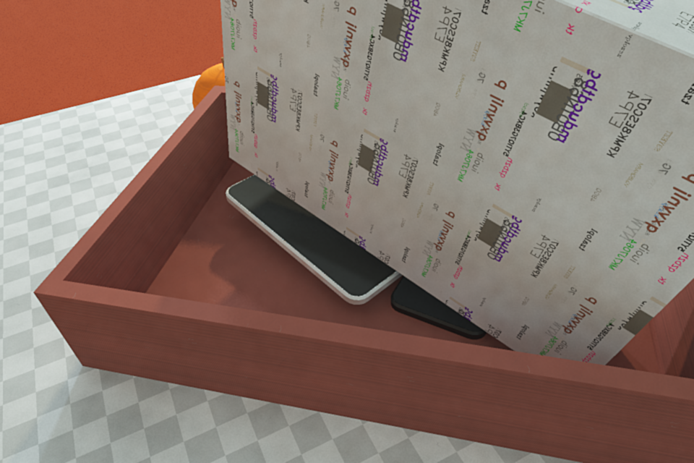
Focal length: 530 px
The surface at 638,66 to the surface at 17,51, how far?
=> About 378.1 centimeters apart.
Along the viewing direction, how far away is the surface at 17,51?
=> Estimated at 319.4 centimeters.
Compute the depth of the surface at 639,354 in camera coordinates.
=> Its depth is about 34.2 centimeters.
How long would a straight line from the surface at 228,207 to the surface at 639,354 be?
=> 33.7 centimeters or so.
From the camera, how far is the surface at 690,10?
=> Close to 21.6 centimeters.
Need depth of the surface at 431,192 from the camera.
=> Roughly 30.6 centimeters from the viewpoint.
